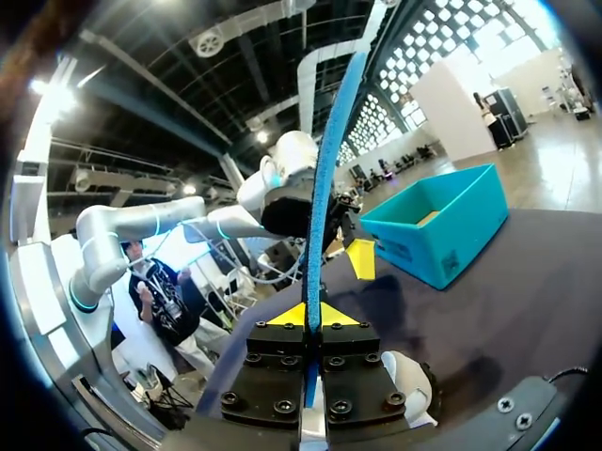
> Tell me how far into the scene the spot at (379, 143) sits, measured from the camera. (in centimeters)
659.3 cm
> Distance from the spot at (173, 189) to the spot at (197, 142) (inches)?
77.3 in
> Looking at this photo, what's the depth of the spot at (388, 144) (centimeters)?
631.1 cm
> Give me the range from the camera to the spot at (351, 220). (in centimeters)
22.0 cm
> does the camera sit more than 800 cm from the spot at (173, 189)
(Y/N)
N
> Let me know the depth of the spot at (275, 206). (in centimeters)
24.9 cm
